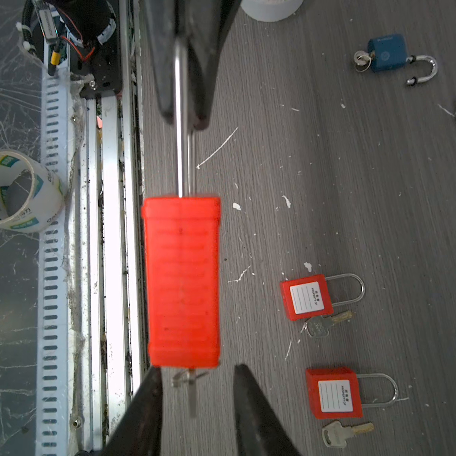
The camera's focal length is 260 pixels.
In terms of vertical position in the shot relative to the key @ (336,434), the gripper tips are further up.
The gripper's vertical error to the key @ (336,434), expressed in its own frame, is 20.9 cm down.
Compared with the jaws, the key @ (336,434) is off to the right.
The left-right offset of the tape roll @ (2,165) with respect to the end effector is 24.0 cm left.
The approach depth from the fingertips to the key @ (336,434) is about 8.3 cm.
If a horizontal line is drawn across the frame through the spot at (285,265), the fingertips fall below it.
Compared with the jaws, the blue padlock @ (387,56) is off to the right.
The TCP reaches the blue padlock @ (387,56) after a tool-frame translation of 22.8 cm right, 12.5 cm up and 29.8 cm forward.
